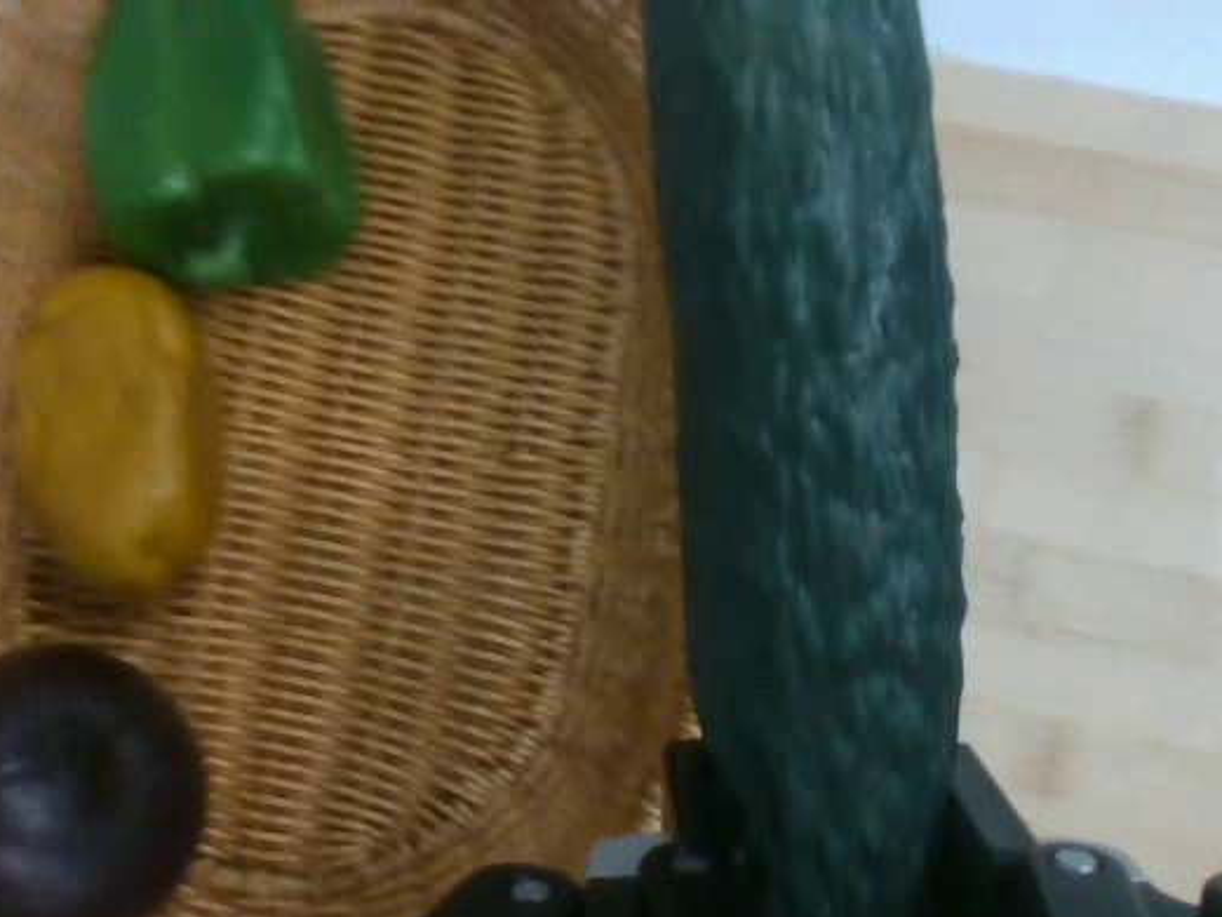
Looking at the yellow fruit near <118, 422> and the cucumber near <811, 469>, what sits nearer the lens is the cucumber.
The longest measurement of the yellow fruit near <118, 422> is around 9.0 centimeters.
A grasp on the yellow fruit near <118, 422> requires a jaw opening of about 5.5 centimeters.
